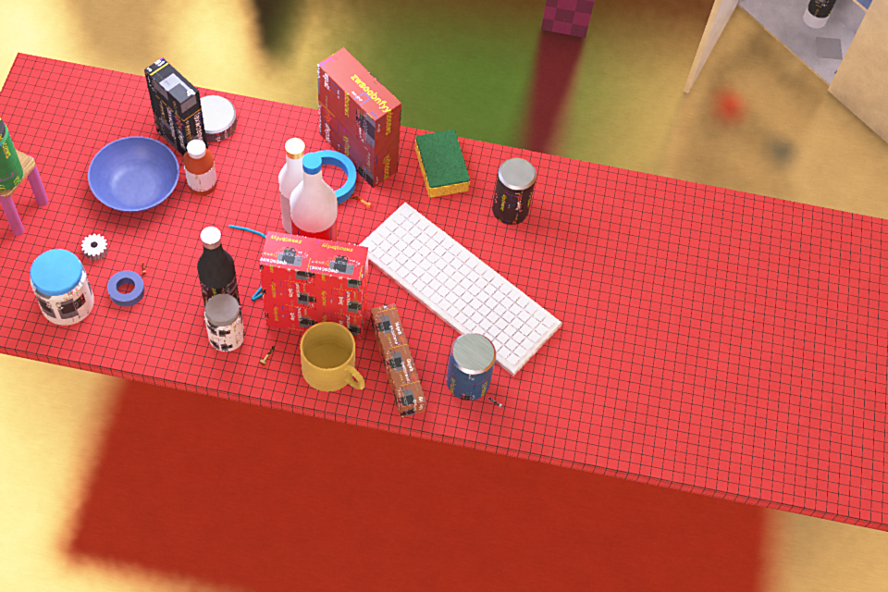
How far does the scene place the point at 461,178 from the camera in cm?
242.4

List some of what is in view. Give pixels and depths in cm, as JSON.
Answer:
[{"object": "can", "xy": [513, 191], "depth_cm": 232.6}, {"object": "bowl", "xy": [133, 174], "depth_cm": 242.3}]

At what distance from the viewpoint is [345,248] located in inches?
84.29

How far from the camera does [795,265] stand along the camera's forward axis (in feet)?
7.948

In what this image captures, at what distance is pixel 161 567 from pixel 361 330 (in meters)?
0.810

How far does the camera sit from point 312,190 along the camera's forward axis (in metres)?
2.148

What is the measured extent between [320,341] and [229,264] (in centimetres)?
20.9

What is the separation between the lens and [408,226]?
94.17 inches

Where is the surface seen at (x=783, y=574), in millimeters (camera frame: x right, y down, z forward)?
(706, 579, 2825)

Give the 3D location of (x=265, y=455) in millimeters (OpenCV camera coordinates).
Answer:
(-379, 338, 2880)

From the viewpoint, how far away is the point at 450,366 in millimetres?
2192

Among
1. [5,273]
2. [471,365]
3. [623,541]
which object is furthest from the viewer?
[623,541]

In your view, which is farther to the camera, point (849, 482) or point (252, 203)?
point (252, 203)

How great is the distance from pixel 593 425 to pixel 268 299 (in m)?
0.572

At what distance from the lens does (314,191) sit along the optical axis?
215.1 centimetres

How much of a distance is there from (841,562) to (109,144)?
1.702 metres

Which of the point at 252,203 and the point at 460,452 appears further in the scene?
the point at 460,452

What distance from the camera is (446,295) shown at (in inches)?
91.85
